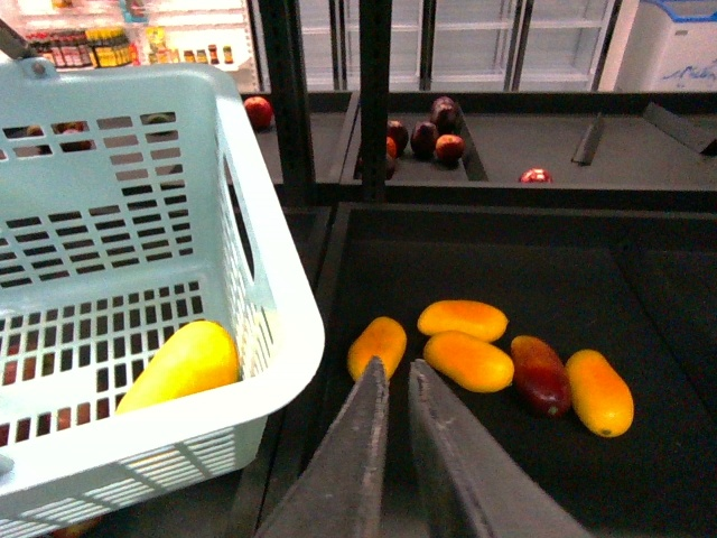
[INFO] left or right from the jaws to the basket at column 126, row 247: Left
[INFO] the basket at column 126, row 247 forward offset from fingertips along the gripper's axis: 28.7 cm
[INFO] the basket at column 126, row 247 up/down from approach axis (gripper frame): 11.2 cm down
